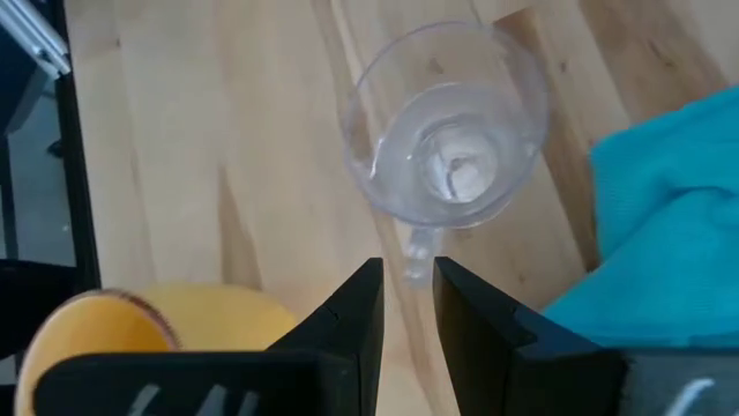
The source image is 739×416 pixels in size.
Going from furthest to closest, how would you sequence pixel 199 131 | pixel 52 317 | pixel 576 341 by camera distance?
pixel 199 131
pixel 52 317
pixel 576 341

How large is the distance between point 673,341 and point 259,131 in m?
0.256

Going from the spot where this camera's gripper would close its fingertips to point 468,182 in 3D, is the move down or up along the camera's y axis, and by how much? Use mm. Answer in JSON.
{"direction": "up", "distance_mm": 34}

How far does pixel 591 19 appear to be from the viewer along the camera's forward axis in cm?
20.4

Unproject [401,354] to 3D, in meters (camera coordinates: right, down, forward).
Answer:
(0.014, 0.082, 0.212)

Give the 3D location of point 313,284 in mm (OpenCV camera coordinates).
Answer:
(-39, 47, 232)

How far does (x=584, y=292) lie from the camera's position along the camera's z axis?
6.87 inches

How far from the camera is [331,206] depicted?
0.771ft

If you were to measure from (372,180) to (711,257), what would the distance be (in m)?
0.165

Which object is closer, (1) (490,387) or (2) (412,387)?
(1) (490,387)

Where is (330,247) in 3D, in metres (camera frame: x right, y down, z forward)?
(-0.028, 0.024, 0.232)

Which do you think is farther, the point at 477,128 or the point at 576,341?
the point at 477,128

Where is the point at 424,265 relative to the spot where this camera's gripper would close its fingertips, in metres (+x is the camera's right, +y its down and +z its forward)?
(0.017, 0.014, 0.105)

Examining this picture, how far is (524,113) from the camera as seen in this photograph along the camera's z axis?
0.208 meters

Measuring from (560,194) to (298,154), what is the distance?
0.522 feet

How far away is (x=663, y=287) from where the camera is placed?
0.514 feet

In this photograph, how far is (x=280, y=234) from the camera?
0.243 meters

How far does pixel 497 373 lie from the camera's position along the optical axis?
0.211 feet

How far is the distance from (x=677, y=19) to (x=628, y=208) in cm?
10.9

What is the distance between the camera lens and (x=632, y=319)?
0.162m

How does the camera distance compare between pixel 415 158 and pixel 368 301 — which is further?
pixel 415 158

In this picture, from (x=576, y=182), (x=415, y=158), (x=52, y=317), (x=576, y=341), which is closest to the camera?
(x=576, y=341)

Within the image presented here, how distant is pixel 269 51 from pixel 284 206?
0.367 ft

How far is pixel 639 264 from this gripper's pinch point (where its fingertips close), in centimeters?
11.7

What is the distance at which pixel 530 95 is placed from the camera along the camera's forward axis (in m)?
0.208

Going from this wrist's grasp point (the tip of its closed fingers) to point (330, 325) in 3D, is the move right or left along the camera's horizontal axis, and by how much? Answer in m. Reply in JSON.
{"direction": "left", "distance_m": 0.019}
